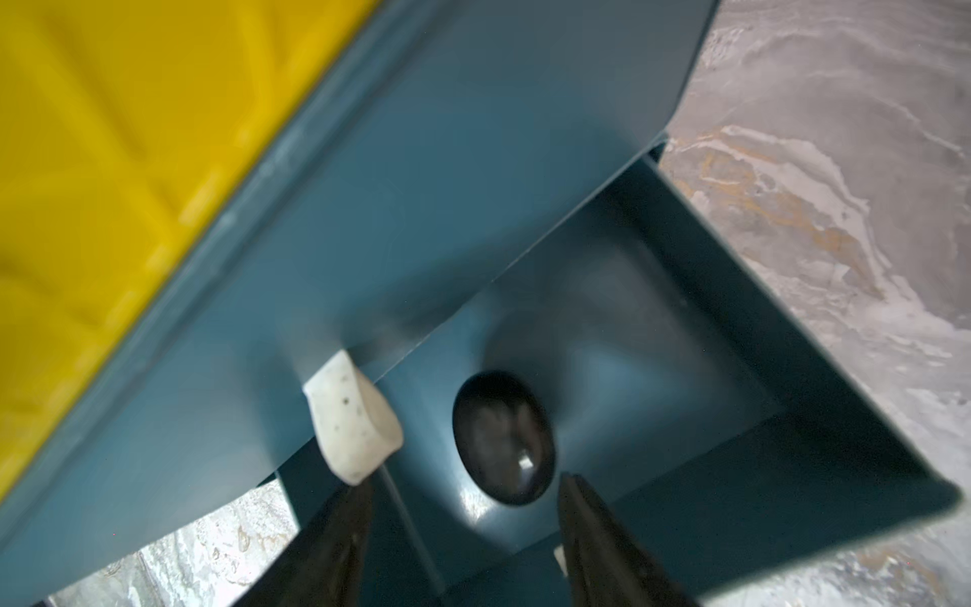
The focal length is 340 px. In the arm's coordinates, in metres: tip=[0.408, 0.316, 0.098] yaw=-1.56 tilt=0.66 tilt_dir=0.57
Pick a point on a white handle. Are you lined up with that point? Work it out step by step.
White handle: pixel (352, 423)
Spot straight below the gripper: (511, 443)
Error right in the picture ≈ -0.010 m
Error up in the picture ≈ 0.025 m
Picture right, in the arm's axes = (cos(yaw), sin(yaw)) = (cos(-1.56), sin(-1.56)) = (0.011, -1.000)
Picture up, in the arm's axes = (-sin(yaw), cos(yaw)) = (1.000, 0.011)
Move = error right × picture right + error up × picture up = -0.010 × (0.011, -1.000) + 0.025 × (1.000, 0.011) = (0.025, 0.010) m
Target = tip + move = (0.408, 0.316) + (0.025, 0.010) = (0.433, 0.326) m
Length of the move = √(0.025² + 0.010²) = 0.027 m
Lined up (within 0.02 m)? 0.027 ≥ 0.02, so no
